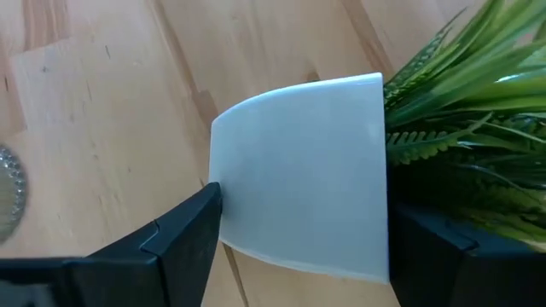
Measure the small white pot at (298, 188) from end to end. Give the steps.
Real span ~ 5.5 cm
Opposite edges: (294, 85), (301, 271)
Span in pixels = sqrt((301 - 294)**2 + (271 - 85)**2) = 186 px
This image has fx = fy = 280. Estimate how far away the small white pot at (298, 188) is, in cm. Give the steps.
Depth = focal length * real span / span in pixels = 280 * 5.5 / 186 = 8.3 cm
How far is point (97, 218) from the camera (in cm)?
13.7
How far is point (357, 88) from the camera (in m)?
0.07
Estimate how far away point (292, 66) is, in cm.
14.5
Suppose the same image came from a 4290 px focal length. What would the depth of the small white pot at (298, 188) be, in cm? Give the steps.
Depth = focal length * real span / span in pixels = 4290 * 5.5 / 186 = 126.9 cm
